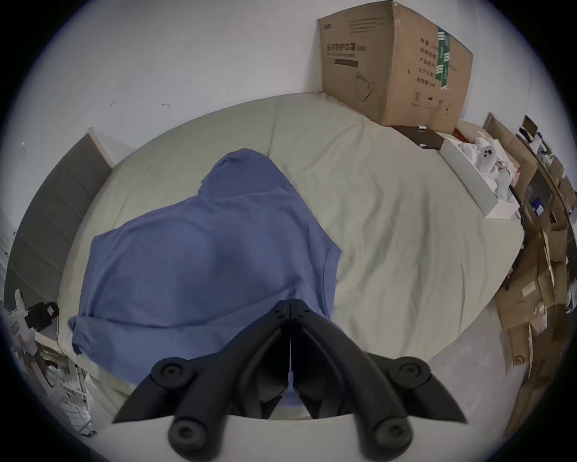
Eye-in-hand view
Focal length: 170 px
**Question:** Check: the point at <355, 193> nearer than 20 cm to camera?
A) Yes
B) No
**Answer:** B)

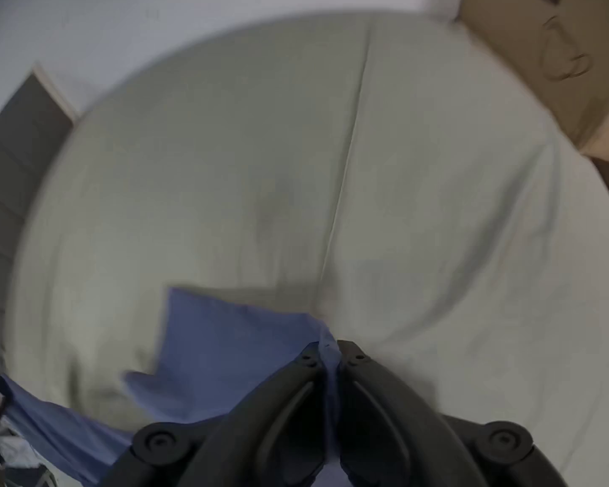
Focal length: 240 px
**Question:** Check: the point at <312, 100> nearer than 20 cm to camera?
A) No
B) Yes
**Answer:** A)

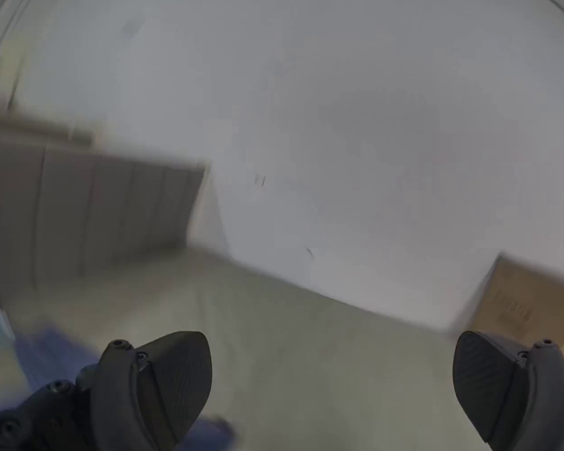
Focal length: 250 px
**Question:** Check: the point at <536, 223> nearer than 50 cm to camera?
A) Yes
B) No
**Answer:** B)

